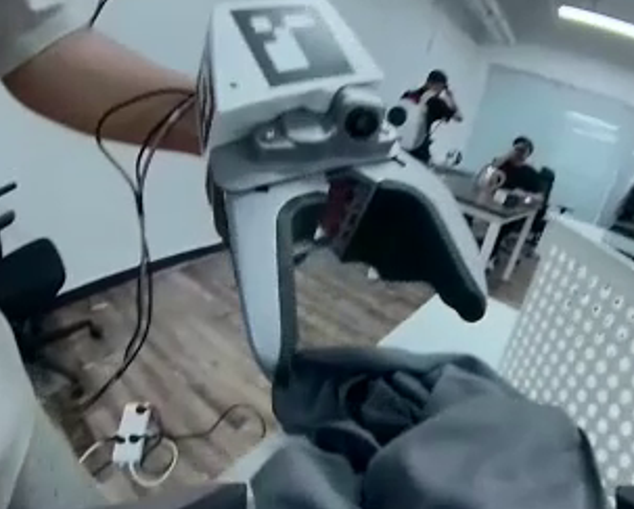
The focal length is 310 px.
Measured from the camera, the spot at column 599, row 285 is 0.20 m away.
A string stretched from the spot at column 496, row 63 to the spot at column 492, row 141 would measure 1.29 m.
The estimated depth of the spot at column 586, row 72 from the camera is 3.35 m.
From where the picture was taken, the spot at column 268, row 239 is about 0.14 m away.
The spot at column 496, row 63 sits 4.30 m from the camera.
